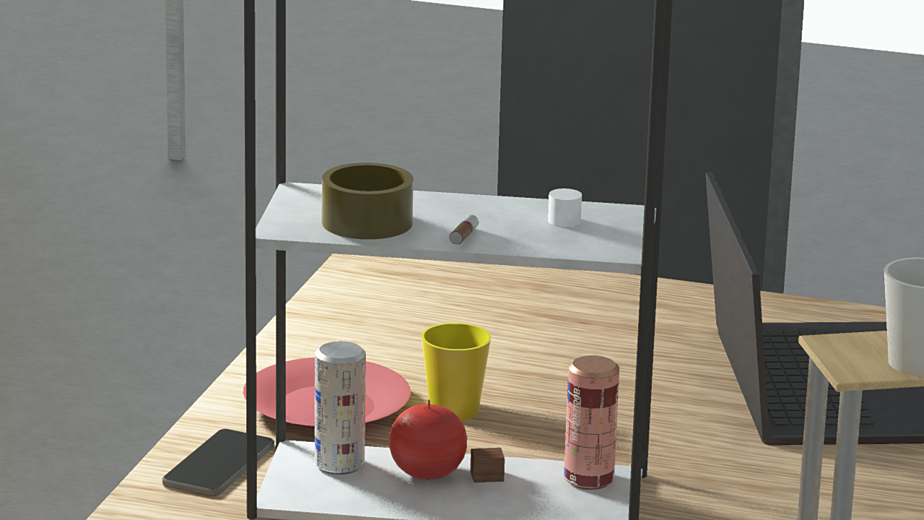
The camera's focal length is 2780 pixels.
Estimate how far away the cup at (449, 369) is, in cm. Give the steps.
True size ≈ 6.8 cm
Opposite edges: (424, 365), (485, 375)
Apparent size = √((485 − 424)² + (375 − 365)²) = 62 px
Distance from the camera = focal length × true size ÷ apparent size = 2780 × 6.8 ÷ 62 = 304.9 cm
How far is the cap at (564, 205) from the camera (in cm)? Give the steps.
True size ≈ 3.9 cm
Opposite edges: (564, 227), (565, 188)
Apparent size = √((565 − 564)² + (227 − 188)²) = 39 px
Distance from the camera = focal length × true size ÷ apparent size = 2780 × 3.9 ÷ 39 = 278.0 cm
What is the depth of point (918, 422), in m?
3.08
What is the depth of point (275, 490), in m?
2.90
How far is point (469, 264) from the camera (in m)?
3.52
